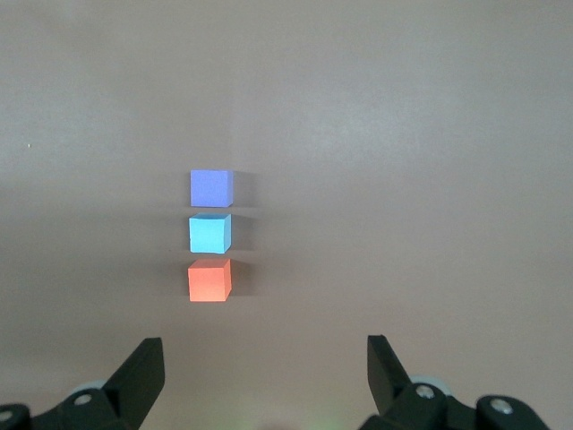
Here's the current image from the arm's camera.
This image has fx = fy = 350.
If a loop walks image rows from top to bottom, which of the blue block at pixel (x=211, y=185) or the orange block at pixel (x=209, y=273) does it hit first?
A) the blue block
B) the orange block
A) the blue block

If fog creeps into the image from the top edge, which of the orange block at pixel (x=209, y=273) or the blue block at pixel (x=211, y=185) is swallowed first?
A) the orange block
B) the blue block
B) the blue block

